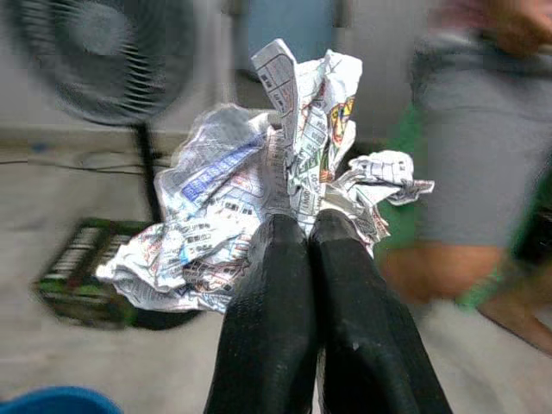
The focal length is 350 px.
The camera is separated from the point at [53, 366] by 79.0 cm.
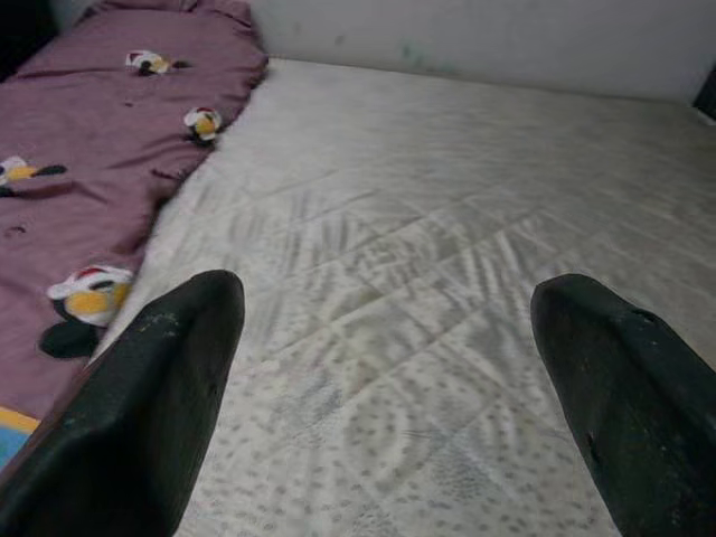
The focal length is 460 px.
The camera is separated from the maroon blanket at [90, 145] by 74.0 cm.
